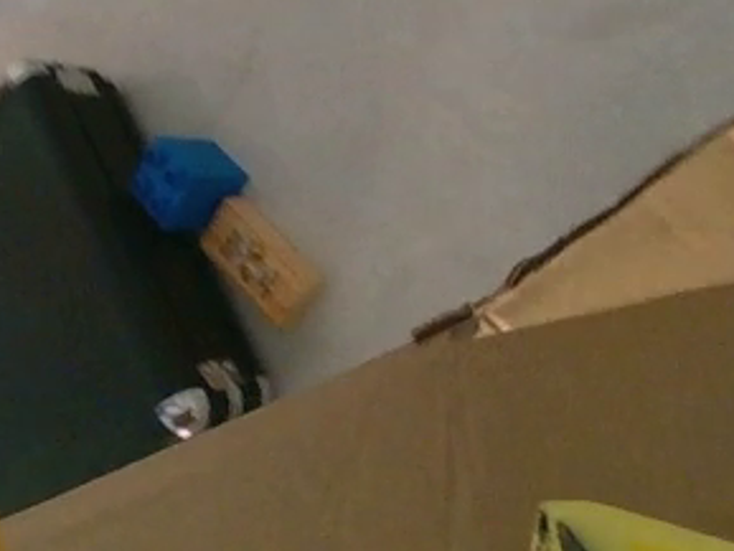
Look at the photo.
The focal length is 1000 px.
* **pixel (x=493, y=501) camera distance:** 6.0 inches
* **pixel (x=542, y=102) camera distance:** 15.2 inches
* **pixel (x=31, y=176) camera distance:** 18.2 inches
* **pixel (x=36, y=473) camera distance:** 18.4 inches
* **pixel (x=420, y=146) camera distance:** 16.4 inches
* **pixel (x=36, y=420) camera distance:** 18.4 inches
